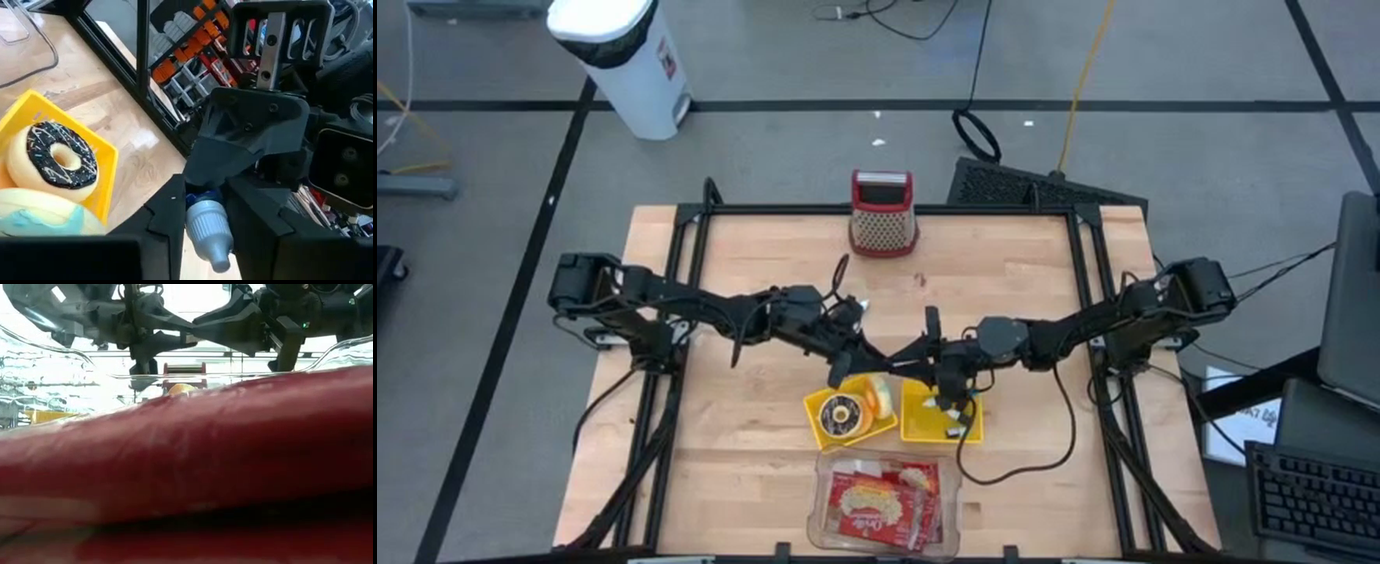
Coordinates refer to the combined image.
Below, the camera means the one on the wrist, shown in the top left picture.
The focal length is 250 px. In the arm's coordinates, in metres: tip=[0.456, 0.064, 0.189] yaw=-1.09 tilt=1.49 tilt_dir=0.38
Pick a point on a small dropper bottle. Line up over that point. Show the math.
Small dropper bottle: at (207, 228)
Spot straight below the gripper: (203, 184)
Gap right in the image ≈ 0.001 m
Gap up in the image ≈ -0.024 m
Image right, in the arm's axes = (cos(yaw), sin(yaw)) = (cos(-1.09), sin(-1.09)) = (0.462, -0.887)
Image up, in the arm's axes = (-sin(yaw), cos(yaw)) = (0.887, 0.462)
Move = gap right · image right + gap up · image up = 0.001 · (0.462, -0.887) + (-0.024) · (0.887, 0.462) = (-0.021, -0.012) m
New position = tip + move = (0.456, 0.064) + (-0.021, -0.012) = (0.435, 0.052) m
Length of the move = √((-0.021)² + (-0.012)²) = 0.024 m
Already lined up (within 0.02 m)? 0.024 ≥ 0.02, so no
